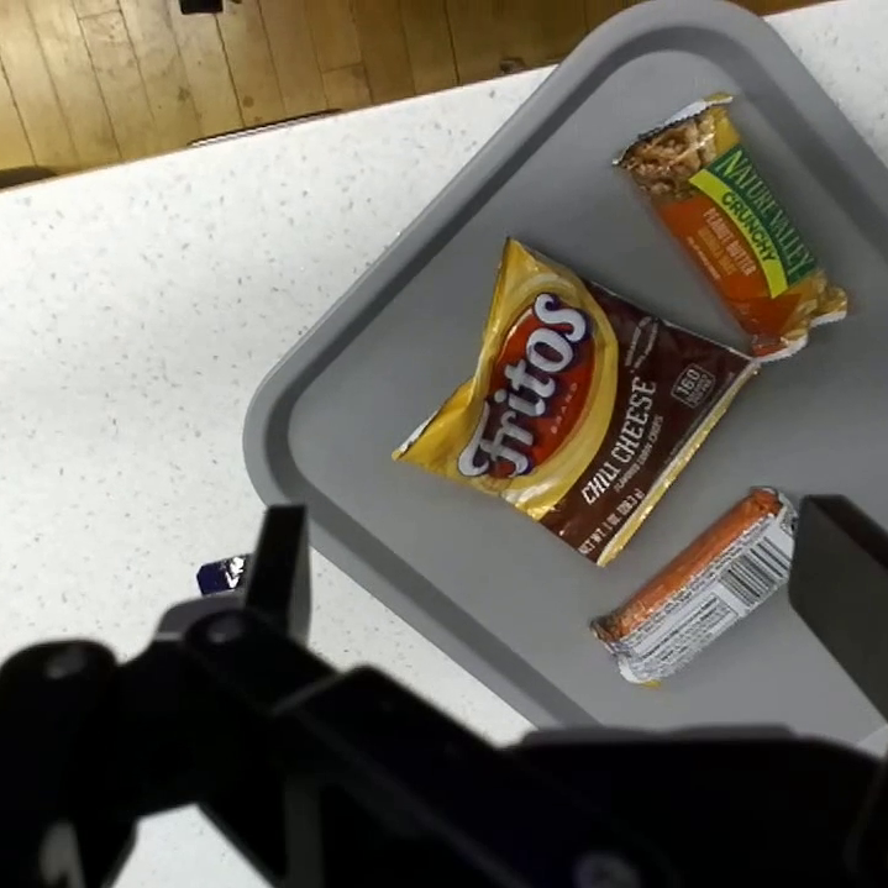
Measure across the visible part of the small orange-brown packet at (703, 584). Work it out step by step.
True size ≈ 4.2 cm
Opposite edges: (679, 555), (734, 621)
Size in the image = √((734 - 679)² + (621 - 555)²) = 86 px
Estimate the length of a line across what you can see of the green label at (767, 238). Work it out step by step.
True size ≈ 6.5 cm
Opposite edges: (713, 160), (797, 281)
Size in the image = √((797 - 713)² + (281 - 160)²) = 147 px
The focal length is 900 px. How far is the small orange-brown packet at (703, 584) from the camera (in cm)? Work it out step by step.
Distance = focal length · true size / size in the image = 900 · 4.2 / 86 = 44.0 cm
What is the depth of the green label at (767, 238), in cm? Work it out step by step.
Distance = focal length · true size / size in the image = 900 · 6.5 / 147 = 39.8 cm
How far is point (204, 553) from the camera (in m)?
0.475
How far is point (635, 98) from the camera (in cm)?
38.6
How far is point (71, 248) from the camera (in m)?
0.415
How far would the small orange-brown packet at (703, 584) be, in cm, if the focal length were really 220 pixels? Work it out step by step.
Distance = focal length · true size / size in the image = 220 · 4.2 / 86 = 10.7 cm
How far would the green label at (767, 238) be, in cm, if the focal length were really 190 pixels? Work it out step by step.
Distance = focal length · true size / size in the image = 190 · 6.5 / 147 = 8.4 cm
